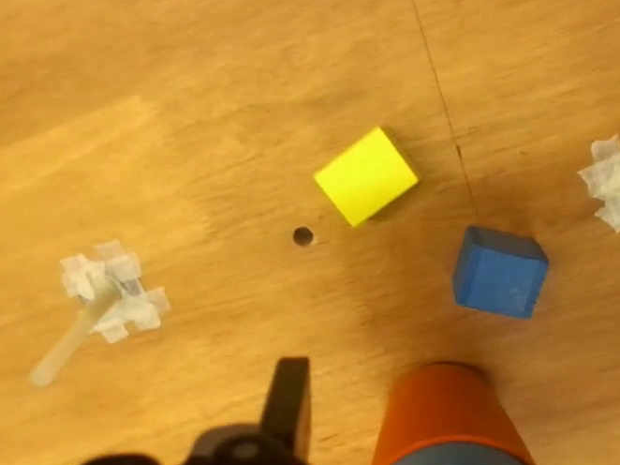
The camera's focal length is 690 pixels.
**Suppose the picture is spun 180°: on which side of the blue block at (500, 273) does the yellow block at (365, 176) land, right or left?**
right

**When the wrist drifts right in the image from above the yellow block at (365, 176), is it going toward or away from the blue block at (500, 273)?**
toward

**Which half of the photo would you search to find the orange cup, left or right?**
right

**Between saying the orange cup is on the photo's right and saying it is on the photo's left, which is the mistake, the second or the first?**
the second

